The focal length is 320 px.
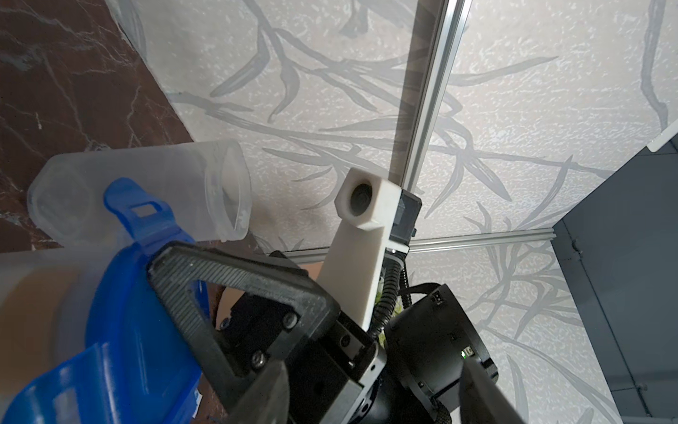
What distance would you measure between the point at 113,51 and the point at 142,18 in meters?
0.077

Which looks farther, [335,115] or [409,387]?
[335,115]

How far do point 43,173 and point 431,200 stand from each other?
28.77 inches

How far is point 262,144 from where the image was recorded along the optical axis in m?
0.608

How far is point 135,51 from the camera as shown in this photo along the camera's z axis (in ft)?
1.281

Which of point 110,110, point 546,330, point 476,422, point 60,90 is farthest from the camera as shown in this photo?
point 546,330

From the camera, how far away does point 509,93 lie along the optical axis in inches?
20.67

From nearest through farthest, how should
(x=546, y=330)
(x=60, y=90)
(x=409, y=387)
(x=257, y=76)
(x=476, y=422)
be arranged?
1. (x=476, y=422)
2. (x=409, y=387)
3. (x=60, y=90)
4. (x=257, y=76)
5. (x=546, y=330)

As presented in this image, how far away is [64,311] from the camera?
126 mm

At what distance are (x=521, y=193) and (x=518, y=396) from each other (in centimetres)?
51.2

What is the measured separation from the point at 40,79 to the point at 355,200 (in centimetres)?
27.0

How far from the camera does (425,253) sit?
1.038 meters

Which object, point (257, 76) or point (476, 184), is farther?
point (476, 184)

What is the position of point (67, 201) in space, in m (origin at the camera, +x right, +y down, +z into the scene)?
(-0.196, -0.008, 0.254)

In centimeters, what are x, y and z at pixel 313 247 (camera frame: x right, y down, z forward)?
(-7.5, 10.4, 102.1)

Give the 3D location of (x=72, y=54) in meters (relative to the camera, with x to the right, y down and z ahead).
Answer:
(-0.234, -0.132, 0.301)

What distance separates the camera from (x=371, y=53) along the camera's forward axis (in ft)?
1.482

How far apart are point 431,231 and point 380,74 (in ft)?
1.999

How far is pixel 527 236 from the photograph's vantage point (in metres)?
1.044

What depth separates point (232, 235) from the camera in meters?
0.267

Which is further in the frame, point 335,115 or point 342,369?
point 335,115

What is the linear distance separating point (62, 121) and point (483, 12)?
0.480 m

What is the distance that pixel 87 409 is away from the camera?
11.0 cm
